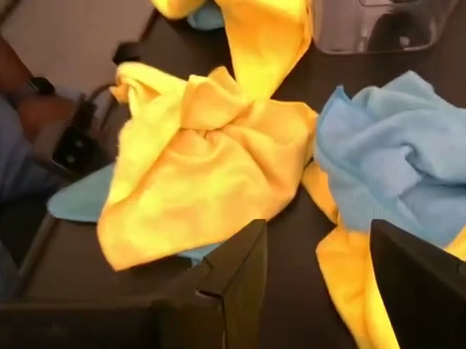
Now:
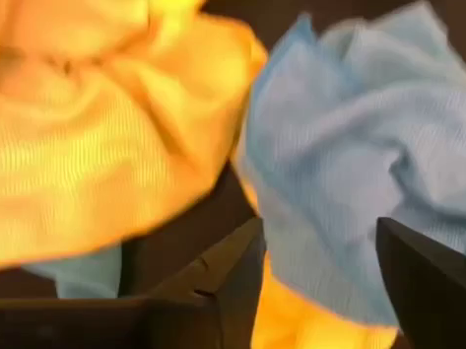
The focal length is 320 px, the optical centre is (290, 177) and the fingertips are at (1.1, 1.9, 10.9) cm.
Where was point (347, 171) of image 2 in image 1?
[378, 162]
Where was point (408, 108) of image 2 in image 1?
[410, 123]
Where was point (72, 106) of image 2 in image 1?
[210, 155]
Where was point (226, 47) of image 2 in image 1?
[292, 115]
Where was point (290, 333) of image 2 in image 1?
[362, 283]
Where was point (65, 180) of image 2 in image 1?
[207, 196]
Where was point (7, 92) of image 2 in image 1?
[177, 150]
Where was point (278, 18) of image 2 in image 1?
[320, 95]
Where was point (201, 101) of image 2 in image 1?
[282, 145]
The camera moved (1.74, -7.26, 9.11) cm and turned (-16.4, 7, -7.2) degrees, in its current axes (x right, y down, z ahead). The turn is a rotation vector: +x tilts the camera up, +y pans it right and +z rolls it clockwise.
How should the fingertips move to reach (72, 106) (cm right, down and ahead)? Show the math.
Same point in image 1: (210, 155)
Lens distortion: small
Without the rotation = (210, 155) rotated by (16.4, -7, 7.2) degrees = (169, 42)
Shift in x = 169 - 72 = 97 px
Pixels from centre = 169 - 290 = -121 px
Depth = (focal length * move right - pixels from centre * move ahead) / shift = (320 * 1.74 - (-121) * 9.11) / 97 = (556.8 - (-1102.31)) / 97 = 1659.11 / 97 = 17.1 cm
Right of the camera: about -11.8 cm
Down from the camera: about -3.8 cm
From the fingertips = (right, down, depth) - fingertips = (-11.8, -3.8, 17.1) - (1.1, 1.9, 10.9) = (-12.9, -5.7, 6.2) cm
Is that point where the fingertips would close? no
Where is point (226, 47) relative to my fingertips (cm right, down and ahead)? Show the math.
Same point in image 1: (292, 115)
Lens distortion: small
Without the rotation = (292, 115) rotated by (16.4, -7, 7.2) degrees = (266, 9)
Shift in x = 266 - 226 = 40 px
Pixels from centre = 266 - 290 = -24 px
Depth = (focal length * move right - pixels from centre * move ahead) / shift = (320 * 1.74 - (-24) * 9.11) / 40 = (556.8 - (-218.64)) / 40 = 775.44 / 40 = 19.4 cm
Right of the camera = (x - centre x) * depth / focal length = (226 - 290) * 19.4 / 320 = -3.9 cm
Down from the camera = (y - centre y) * depth / focal length = (47 - 177) * 19.4 / 320 = -7.9 cm
From the fingertips = (right, down, depth) - fingertips = (-3.9, -7.9, 19.4) - (1.1, 1.9, 10.9) = (-5.0, -9.8, 8.5) cm
Is that point where the fingertips would close? no
